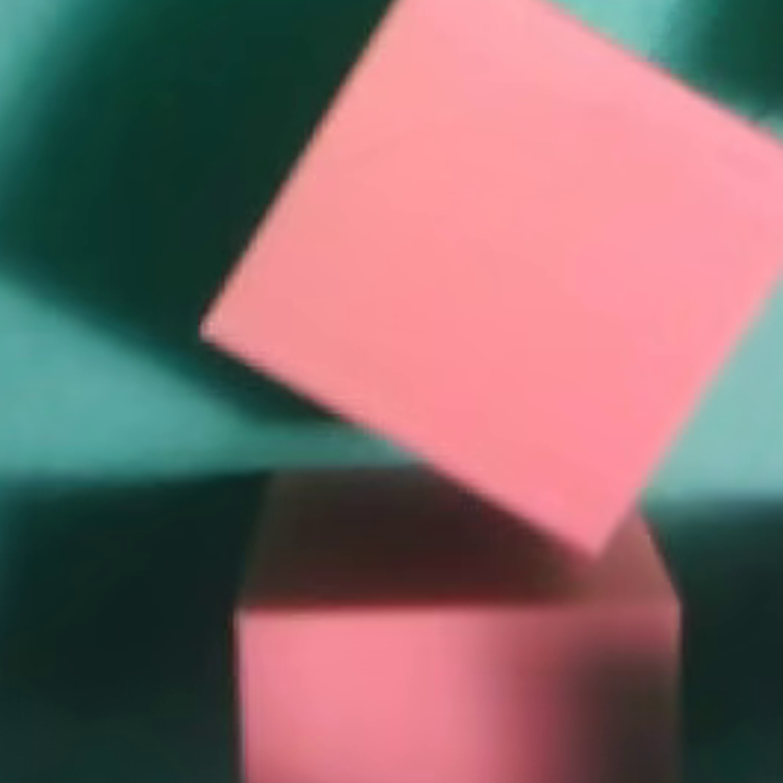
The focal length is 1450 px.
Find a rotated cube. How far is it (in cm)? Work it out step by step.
Position in the image: (515, 237)
Edge pixels: (314, 134), (717, 374)
Span in pixels = sqrt((717 - 314)^2 + (374 - 134)^2) = 469 px
Real span: about 3.1 cm
Distance from the camera = focal length * real span / span in pixels = 1450 * 3.1 / 469 = 9.6 cm
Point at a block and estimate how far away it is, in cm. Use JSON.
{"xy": [459, 725], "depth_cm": 9.9}
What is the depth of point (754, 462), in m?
0.128
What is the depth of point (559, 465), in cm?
9.7
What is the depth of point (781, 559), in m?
0.130
